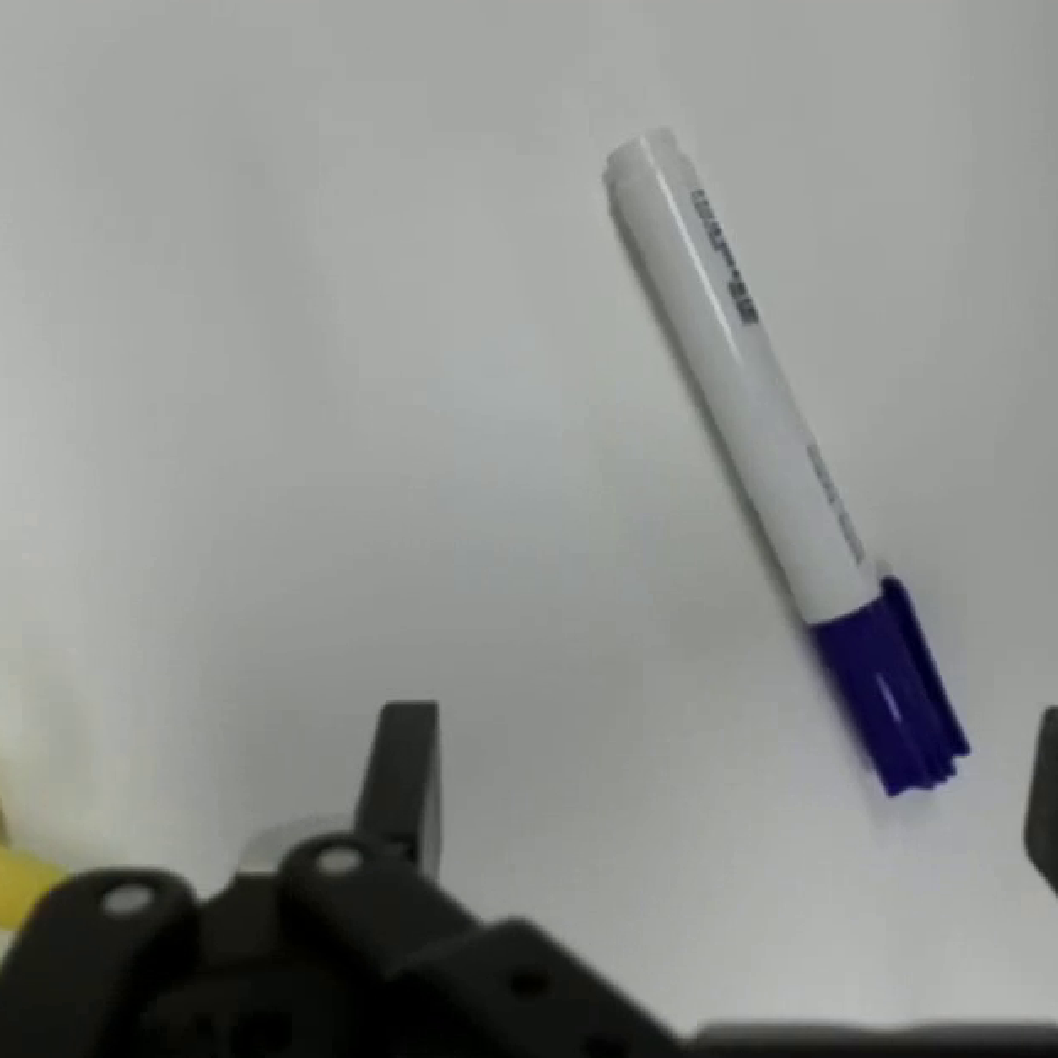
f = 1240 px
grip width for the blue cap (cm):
1.9
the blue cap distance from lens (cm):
23.5
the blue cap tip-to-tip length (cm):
3.7
